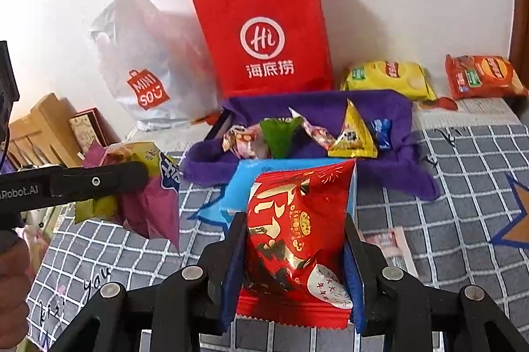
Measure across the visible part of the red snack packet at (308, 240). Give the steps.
Physical size: about 3.5 cm
Edge pixels: (247, 236), (343, 243)
Size in the image = sqrt((343 - 247)^2 + (243 - 236)^2) = 96 px
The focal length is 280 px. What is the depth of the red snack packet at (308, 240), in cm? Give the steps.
Distance from the camera = focal length * physical size / size in the image = 280 * 3.5 / 96 = 10.2 cm
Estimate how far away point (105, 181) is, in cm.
13.7
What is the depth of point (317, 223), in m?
0.09
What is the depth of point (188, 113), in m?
0.58
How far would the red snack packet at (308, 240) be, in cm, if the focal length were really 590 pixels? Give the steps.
Distance from the camera = focal length * physical size / size in the image = 590 * 3.5 / 96 = 21.5 cm
